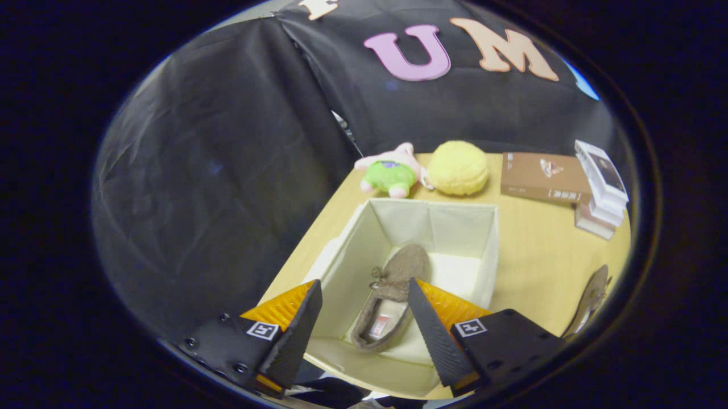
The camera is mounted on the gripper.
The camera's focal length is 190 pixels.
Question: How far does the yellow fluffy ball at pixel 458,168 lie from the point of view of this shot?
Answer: 37.8 centimetres

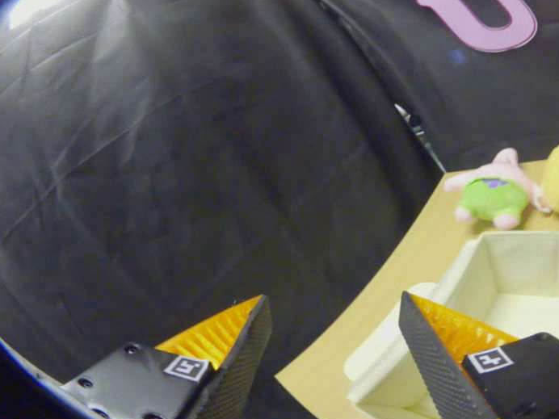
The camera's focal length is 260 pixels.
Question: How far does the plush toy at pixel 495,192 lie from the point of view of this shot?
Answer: 34.8 centimetres

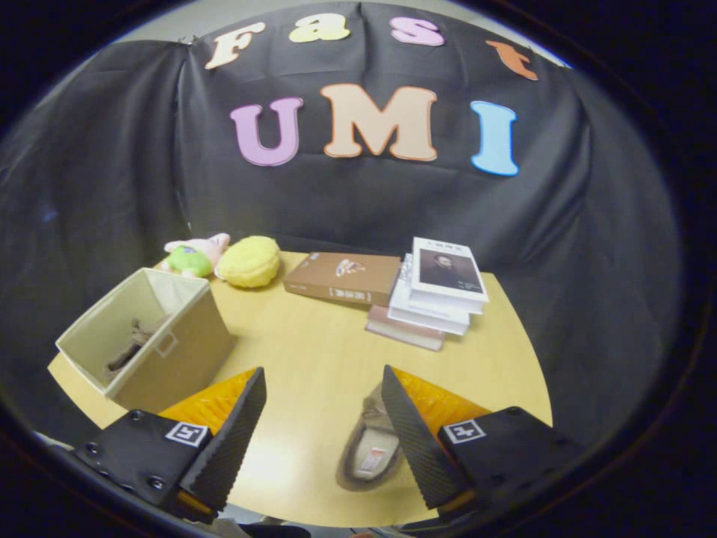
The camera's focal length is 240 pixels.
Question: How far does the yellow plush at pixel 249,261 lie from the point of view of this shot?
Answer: 56.4 centimetres

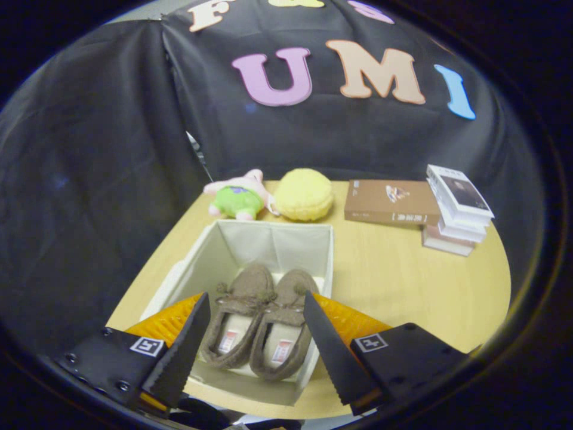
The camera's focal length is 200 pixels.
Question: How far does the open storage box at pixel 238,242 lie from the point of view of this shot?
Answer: 34.1 centimetres

